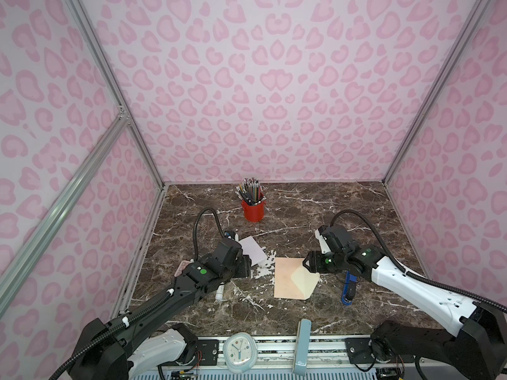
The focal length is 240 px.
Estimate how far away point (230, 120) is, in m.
1.009
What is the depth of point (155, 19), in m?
0.750
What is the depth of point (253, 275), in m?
0.919
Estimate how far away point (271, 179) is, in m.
1.263
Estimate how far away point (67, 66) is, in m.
0.693
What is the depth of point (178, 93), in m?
0.918
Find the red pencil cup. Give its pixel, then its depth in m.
(254, 213), 1.052 m
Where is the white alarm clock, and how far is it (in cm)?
(240, 350), 73.0 cm
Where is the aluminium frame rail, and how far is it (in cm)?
(275, 360), 73.6 cm
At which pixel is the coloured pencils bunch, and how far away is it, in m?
(250, 190), 0.992 m
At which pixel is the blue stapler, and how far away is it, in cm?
(344, 290), 87.1 cm
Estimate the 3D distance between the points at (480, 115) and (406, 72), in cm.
28.4
